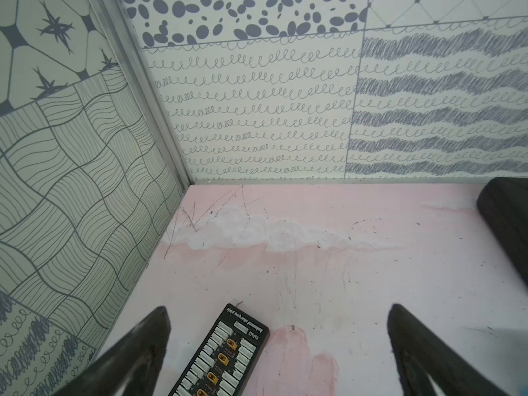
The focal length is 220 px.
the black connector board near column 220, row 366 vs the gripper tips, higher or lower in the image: Lower
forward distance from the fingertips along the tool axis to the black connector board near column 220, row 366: 81mm
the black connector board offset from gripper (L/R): Left by 67mm
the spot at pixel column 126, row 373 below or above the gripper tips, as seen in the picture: Below
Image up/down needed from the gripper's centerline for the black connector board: Down
